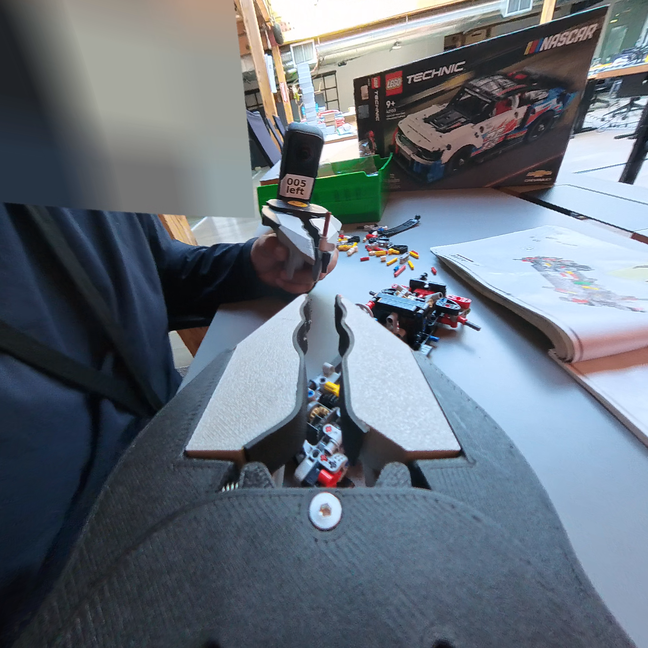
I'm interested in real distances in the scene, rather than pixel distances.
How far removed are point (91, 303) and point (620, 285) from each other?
1.584 feet

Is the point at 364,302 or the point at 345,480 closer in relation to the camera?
the point at 345,480

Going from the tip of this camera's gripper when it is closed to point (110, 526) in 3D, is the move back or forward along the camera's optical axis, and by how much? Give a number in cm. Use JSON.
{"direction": "back", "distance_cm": 10.2}

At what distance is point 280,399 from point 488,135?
776 millimetres

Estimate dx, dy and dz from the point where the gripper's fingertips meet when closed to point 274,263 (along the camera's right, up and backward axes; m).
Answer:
(-0.065, 0.065, -0.202)

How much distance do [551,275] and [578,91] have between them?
47.6 cm

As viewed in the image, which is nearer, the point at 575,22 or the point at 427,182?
the point at 575,22

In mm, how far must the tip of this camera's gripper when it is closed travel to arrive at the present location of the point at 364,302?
208

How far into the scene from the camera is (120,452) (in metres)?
0.24

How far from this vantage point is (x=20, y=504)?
175 mm

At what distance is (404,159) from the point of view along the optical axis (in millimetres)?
708

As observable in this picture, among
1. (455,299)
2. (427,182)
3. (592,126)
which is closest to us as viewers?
(455,299)

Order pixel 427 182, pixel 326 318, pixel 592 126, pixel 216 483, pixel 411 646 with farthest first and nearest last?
pixel 592 126
pixel 427 182
pixel 326 318
pixel 216 483
pixel 411 646

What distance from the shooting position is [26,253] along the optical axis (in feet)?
0.62

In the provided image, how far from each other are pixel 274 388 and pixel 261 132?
152.3 centimetres

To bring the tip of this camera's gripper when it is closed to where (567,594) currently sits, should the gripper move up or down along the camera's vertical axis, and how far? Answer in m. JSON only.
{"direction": "down", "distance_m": 0.057}

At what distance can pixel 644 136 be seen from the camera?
165.8 cm

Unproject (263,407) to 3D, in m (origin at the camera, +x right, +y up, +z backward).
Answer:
(-0.017, -0.023, -0.074)

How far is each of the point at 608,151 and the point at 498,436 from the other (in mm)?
5149

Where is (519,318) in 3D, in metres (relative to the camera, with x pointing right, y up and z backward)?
(0.203, 0.006, -0.282)

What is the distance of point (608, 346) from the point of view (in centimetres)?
21.1

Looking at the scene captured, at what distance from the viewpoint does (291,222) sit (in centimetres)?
28.5

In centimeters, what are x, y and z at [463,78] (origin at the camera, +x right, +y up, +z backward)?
(29.1, 51.1, -56.6)

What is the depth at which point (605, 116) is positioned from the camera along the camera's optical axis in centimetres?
443.4

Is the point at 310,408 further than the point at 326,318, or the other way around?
the point at 326,318

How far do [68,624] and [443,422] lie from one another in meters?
0.08

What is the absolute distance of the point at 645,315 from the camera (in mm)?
216
